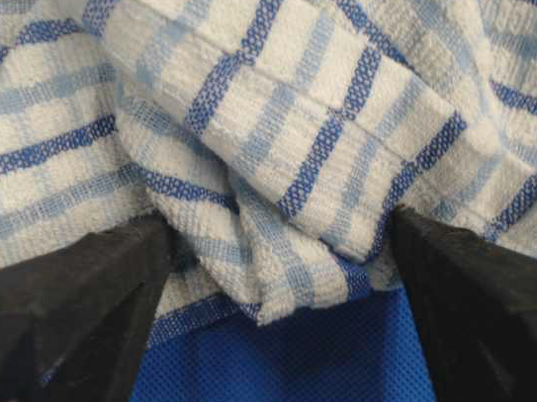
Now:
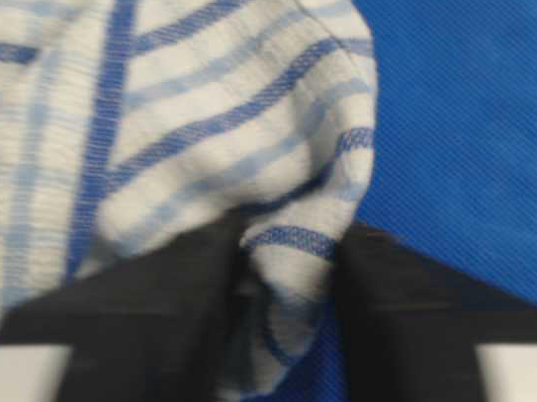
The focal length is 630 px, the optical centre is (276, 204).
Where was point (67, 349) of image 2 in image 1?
moved
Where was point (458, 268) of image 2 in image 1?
on the gripper
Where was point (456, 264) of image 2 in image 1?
on the gripper
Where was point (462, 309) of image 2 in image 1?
on the gripper
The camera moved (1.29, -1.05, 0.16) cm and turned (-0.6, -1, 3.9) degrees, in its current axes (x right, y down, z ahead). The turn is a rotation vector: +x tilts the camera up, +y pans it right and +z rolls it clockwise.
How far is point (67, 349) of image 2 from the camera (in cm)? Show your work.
In image 1: it moved, so can't triangulate
Depth ≈ 9.2 cm
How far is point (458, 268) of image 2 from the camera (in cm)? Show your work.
In image 1: it moves with the camera, so can't triangulate
Depth ≈ 11.4 cm
